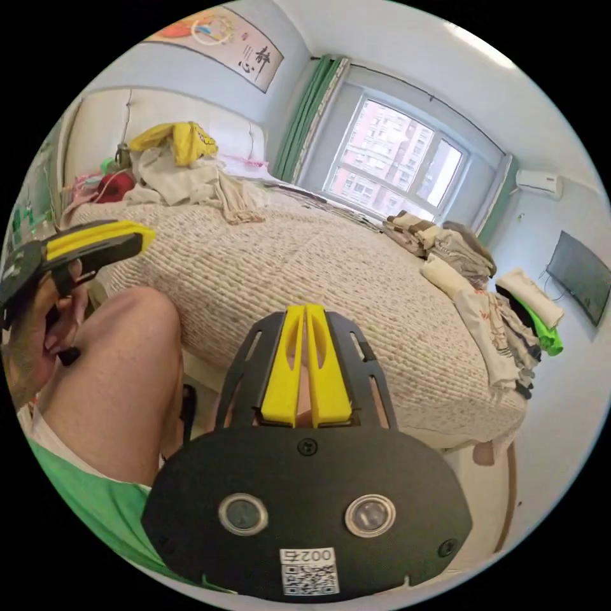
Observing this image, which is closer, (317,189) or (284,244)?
(284,244)

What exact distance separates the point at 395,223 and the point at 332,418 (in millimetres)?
1343

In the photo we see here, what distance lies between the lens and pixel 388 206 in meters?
2.572

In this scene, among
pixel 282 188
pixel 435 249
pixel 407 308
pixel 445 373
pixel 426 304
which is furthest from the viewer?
pixel 282 188

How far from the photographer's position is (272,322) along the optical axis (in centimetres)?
10.0

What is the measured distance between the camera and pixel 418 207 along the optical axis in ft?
8.055

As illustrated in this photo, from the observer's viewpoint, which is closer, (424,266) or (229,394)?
(229,394)

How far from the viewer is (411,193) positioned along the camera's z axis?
7.676 ft

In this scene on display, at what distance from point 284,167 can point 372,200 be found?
1.523 meters

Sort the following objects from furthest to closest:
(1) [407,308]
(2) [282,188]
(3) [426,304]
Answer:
(2) [282,188] > (3) [426,304] > (1) [407,308]

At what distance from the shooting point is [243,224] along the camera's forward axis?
1.407 feet

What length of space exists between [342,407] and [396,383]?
27.6 centimetres

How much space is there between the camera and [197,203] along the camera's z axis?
1.293 feet

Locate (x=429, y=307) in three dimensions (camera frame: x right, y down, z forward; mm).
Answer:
(339, -10, 430)

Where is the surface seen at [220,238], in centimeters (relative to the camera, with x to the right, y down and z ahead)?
(-18.2, -15.0, 33.2)

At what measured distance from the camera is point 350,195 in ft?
8.457

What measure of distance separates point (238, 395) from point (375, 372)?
59mm

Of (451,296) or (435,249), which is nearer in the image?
(451,296)

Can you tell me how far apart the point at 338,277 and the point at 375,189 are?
3.037 metres

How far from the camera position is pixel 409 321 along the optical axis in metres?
0.318

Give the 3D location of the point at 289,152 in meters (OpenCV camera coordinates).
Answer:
(-0.263, -2.280, 1.986)

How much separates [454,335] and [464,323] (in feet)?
0.508

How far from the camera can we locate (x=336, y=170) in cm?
233.2
